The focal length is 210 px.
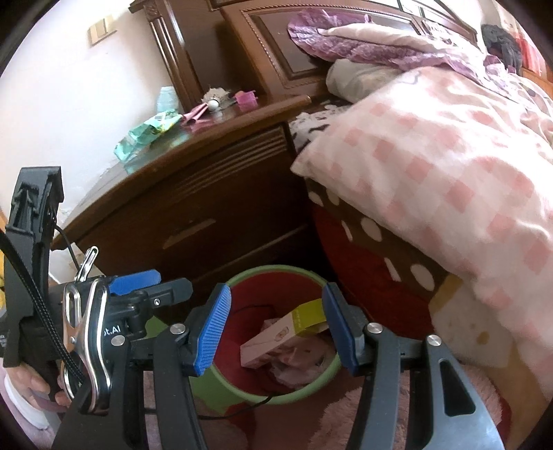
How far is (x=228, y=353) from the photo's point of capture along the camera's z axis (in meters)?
0.359

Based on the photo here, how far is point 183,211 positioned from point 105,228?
0.132 meters

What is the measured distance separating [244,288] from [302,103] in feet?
1.102

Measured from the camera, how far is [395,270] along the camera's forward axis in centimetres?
20.0

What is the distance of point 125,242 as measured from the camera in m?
0.273

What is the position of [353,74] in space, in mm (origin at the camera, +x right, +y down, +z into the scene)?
(142, -289, 295)

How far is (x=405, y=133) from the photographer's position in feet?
0.415

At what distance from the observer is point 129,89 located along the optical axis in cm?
38.6

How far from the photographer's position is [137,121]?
0.451m

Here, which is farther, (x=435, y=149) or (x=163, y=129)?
(x=163, y=129)

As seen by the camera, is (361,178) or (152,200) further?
(152,200)

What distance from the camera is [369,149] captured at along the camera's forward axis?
14.9 centimetres

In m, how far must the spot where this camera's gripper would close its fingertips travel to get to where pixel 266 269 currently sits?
0.265

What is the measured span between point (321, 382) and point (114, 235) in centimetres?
36.3

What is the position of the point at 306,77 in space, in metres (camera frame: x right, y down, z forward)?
(0.066, -0.338, 0.373)

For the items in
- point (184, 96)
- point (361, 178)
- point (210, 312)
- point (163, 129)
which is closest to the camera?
point (210, 312)

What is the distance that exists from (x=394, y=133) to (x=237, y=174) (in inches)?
8.49

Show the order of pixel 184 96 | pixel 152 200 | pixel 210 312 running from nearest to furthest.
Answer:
pixel 210 312 → pixel 152 200 → pixel 184 96

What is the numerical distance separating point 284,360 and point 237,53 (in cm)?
69.6

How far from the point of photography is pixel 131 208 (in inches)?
9.78

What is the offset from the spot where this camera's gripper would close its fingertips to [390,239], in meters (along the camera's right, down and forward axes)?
(0.113, -0.029, 0.062)

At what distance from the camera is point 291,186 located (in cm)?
33.9

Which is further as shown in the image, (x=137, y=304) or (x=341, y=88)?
(x=341, y=88)

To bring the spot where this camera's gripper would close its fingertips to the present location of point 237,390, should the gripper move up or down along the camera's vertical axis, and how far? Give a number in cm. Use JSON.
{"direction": "down", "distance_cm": 19.1}

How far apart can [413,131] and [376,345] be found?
0.480ft

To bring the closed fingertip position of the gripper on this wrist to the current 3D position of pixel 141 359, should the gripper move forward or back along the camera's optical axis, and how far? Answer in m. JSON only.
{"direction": "back", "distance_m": 0.073}

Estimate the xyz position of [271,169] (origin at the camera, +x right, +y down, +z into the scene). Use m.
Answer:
(-0.008, -0.093, 0.308)
